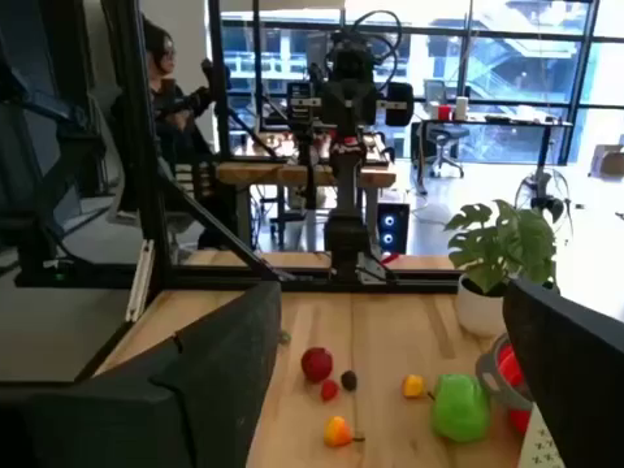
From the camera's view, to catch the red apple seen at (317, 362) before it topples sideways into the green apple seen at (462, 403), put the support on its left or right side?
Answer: right
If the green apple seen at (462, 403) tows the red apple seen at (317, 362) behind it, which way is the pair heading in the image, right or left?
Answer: right
